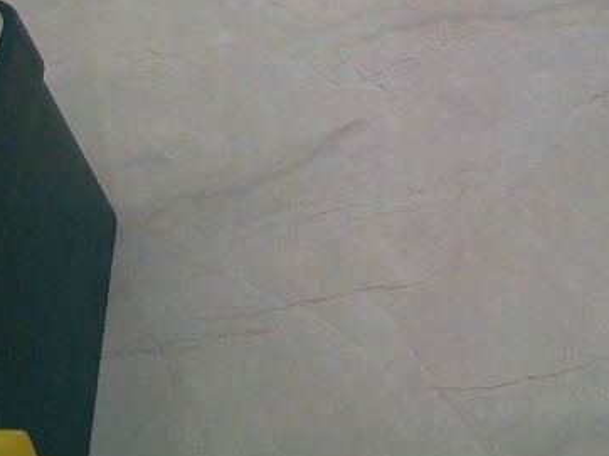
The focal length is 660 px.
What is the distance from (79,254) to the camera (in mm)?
179

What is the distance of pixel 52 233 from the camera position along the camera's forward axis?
16.3cm

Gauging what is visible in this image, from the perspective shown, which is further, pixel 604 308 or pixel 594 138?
pixel 594 138

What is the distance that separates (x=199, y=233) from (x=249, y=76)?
0.249ft

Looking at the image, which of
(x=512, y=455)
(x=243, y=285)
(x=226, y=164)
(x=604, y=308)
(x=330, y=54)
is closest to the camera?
(x=512, y=455)

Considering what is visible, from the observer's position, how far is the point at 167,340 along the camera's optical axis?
186 mm

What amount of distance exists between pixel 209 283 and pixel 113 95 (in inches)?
3.98

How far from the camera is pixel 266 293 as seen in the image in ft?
0.630

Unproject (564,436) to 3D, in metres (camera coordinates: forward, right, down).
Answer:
(0.155, 0.063, 0.050)

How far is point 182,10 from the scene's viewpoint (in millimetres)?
289

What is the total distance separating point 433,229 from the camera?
0.199m

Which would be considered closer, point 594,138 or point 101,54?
point 594,138

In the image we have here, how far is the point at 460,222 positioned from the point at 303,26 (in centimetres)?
12.0

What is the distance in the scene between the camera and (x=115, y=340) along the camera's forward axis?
0.619 feet

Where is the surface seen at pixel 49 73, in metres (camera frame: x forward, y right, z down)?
(0.272, -0.102, -0.062)

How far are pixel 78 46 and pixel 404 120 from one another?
0.143 metres

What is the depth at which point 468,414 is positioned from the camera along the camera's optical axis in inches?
6.37

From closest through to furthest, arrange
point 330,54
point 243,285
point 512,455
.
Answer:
point 512,455
point 243,285
point 330,54

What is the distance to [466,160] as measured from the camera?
215 millimetres

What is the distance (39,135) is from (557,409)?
14.2cm

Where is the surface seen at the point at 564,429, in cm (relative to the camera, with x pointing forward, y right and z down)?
(15.6, 6.3, 4.9)

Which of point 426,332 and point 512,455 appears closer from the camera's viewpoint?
point 512,455

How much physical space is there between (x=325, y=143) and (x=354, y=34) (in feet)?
0.208
